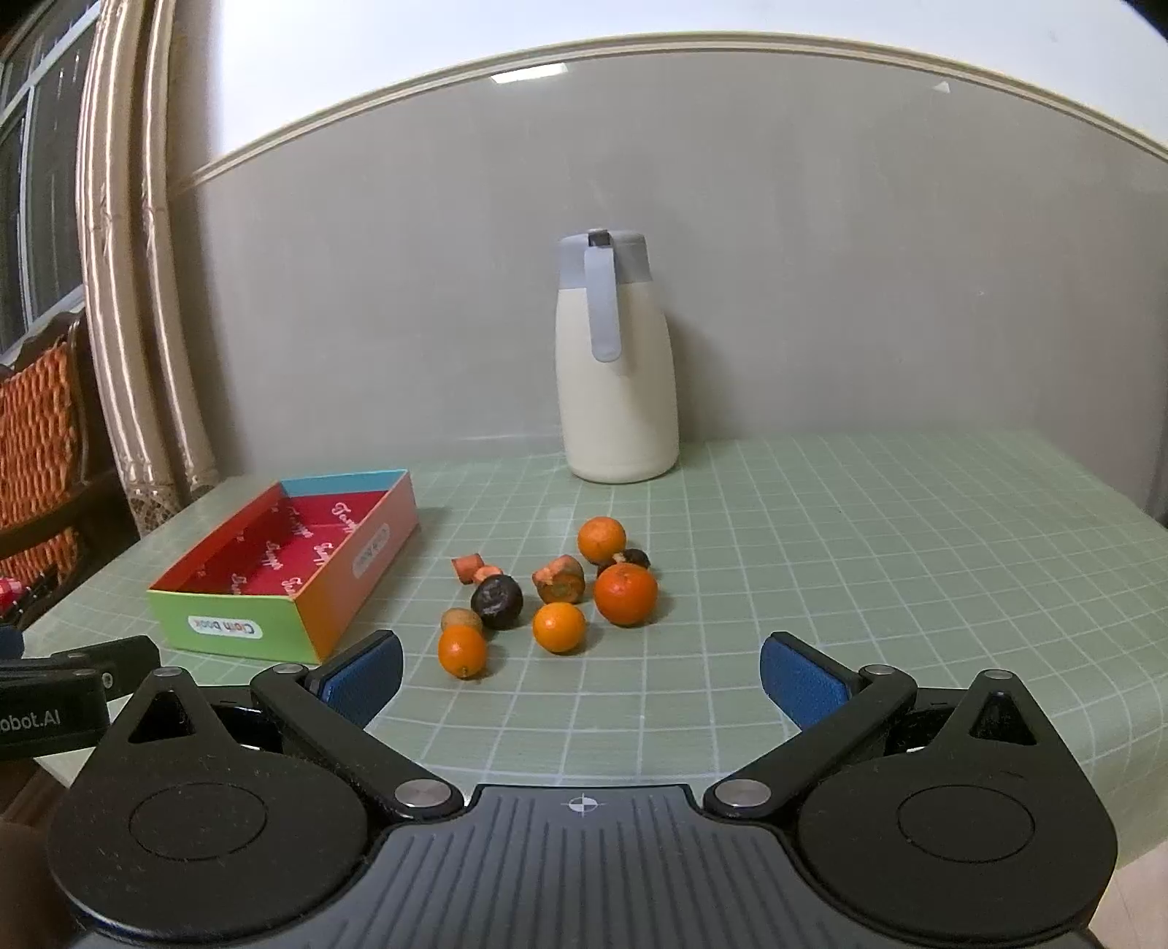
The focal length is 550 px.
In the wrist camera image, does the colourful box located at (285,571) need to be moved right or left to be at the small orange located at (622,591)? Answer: right
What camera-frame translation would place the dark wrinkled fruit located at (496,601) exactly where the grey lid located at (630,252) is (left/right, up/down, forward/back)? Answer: 106 millimetres to the right; 318 millimetres up; 142 millimetres forward
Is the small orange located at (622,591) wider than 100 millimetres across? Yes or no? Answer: no
